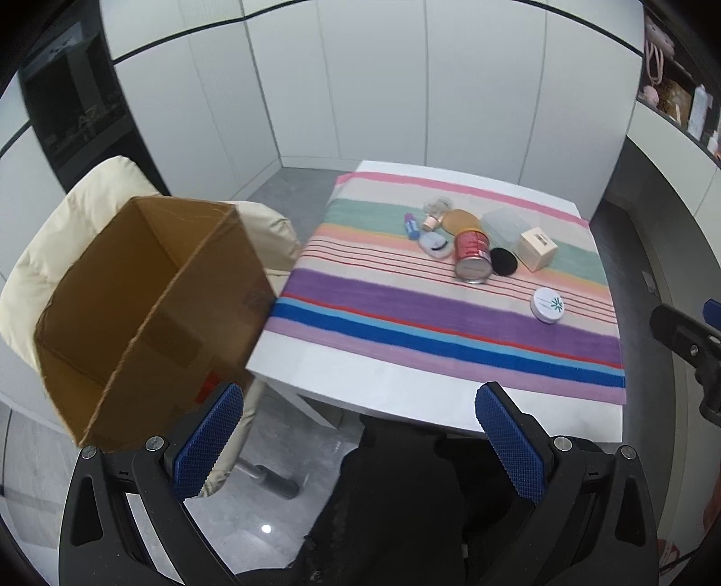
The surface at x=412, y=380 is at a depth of 311mm.
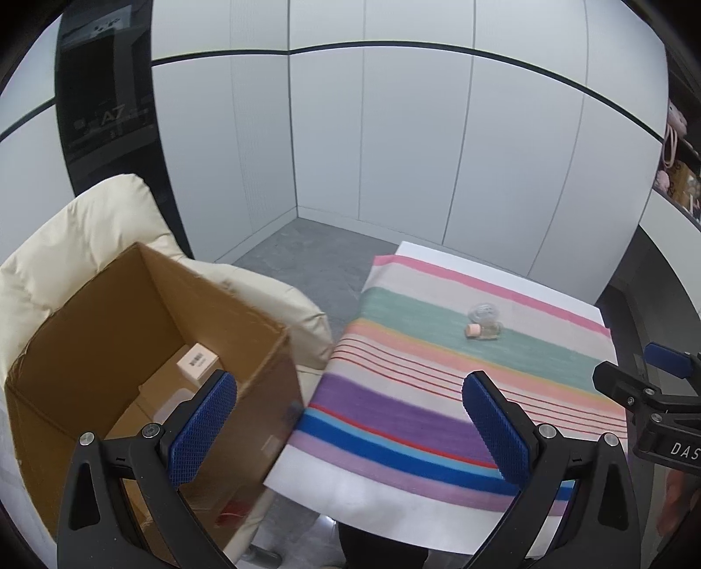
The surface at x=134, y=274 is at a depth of 279mm.
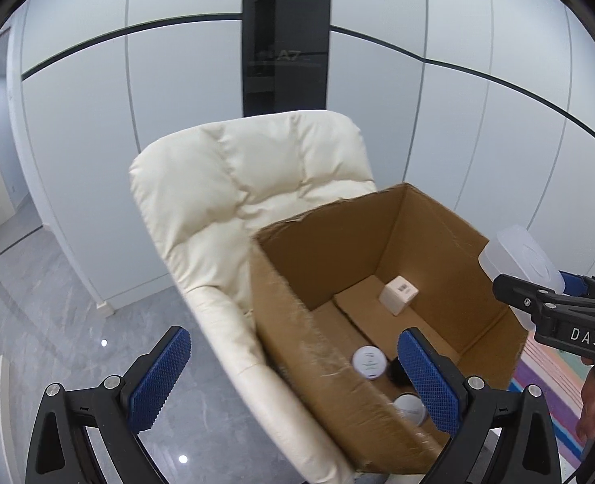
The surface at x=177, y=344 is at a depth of 87mm.
